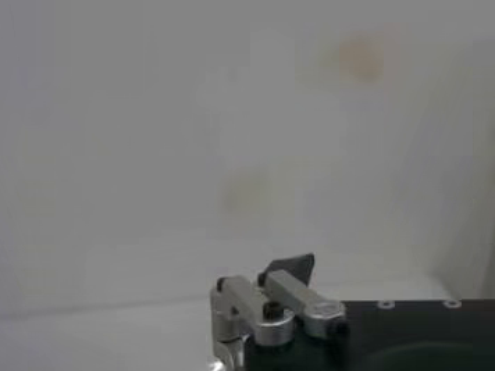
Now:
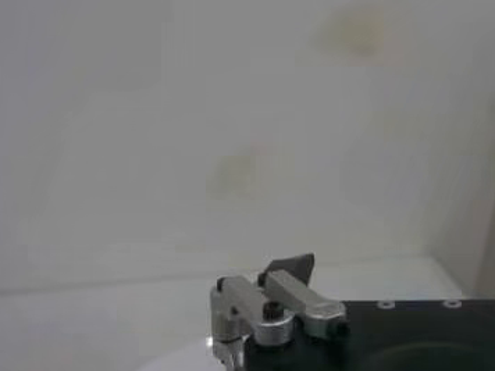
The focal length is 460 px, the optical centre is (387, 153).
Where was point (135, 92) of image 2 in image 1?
[141, 117]
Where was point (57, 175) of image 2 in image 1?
[64, 199]
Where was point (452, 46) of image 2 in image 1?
[453, 69]
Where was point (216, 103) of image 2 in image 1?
[220, 127]
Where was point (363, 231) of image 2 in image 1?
[365, 251]
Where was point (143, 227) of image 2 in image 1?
[148, 249]
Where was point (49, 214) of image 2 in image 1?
[55, 237]
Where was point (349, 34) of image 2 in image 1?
[351, 58]
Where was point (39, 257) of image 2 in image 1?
[45, 280]
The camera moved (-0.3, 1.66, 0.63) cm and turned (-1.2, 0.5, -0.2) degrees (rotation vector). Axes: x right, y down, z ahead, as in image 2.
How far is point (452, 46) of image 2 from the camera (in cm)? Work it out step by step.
Match in image 1: (453, 69)
Lens distortion: small
Without the rotation = (453, 69) rotated by (1.2, -0.5, 0.2) degrees = (449, 59)
Shift in y = 59 - 46 = 13 px
Pixels from centre = 59 - 153 = -94 px
Depth = (focal length × move down - pixels from centre × move ahead) / shift = (460 × 1.66 - (-94) × 0.63) / 13 = (763.6 - (-59.22)) / 13 = 822.82 / 13 = 63.3 cm
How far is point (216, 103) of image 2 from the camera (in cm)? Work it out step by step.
Match in image 1: (220, 127)
Lens distortion: small
Without the rotation = (220, 127) rotated by (1.2, -0.5, 0.2) degrees = (215, 117)
Shift in y = 117 - 103 = 14 px
Pixels from centre = 117 - 153 = -36 px
Depth = (focal length × move down - pixels from centre × move ahead) / shift = (460 × 1.66 - (-36) × 0.63) / 14 = (763.6 - (-22.68)) / 14 = 786.28 / 14 = 56.2 cm
